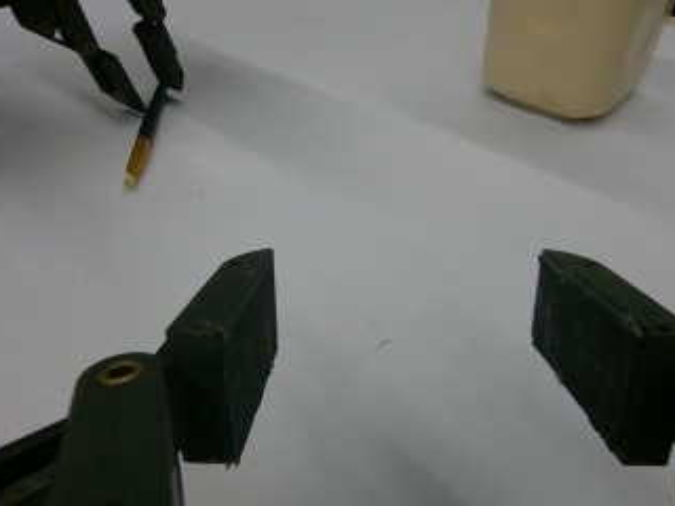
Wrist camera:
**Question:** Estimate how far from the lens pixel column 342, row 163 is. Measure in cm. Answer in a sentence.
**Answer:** The range from the camera to pixel column 342, row 163 is 24.6 centimetres.

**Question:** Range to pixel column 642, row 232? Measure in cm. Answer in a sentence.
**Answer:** The distance between the lens and pixel column 642, row 232 is 19.2 centimetres.

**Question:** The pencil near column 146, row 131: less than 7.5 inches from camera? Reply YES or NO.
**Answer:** NO

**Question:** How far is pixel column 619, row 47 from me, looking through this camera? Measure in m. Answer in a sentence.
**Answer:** Pixel column 619, row 47 appears at a camera distance of 0.220 metres.

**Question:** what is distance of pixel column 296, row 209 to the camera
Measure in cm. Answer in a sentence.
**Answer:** In camera coordinates, pixel column 296, row 209 has a depth of 22.1 centimetres.

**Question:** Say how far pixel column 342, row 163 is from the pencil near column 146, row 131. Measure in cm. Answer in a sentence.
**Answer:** The vector from pixel column 342, row 163 to the pencil near column 146, row 131 has a length of 11.9 centimetres.

